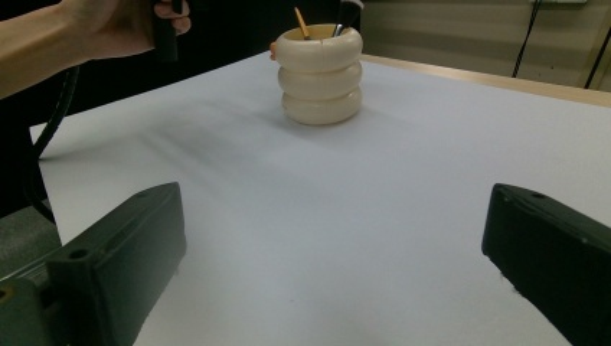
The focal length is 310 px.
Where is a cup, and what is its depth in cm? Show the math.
Location: (322, 77)
Edges: (278, 74), (360, 74)
Size in pixels = 360 - 278 = 82 px
Real size: about 9.5 cm
Depth = focal length * real size / size in pixels = 310 * 9.5 / 82 = 35.9 cm
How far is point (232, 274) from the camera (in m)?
0.217
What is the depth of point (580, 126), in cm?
31.6
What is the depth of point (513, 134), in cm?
31.7
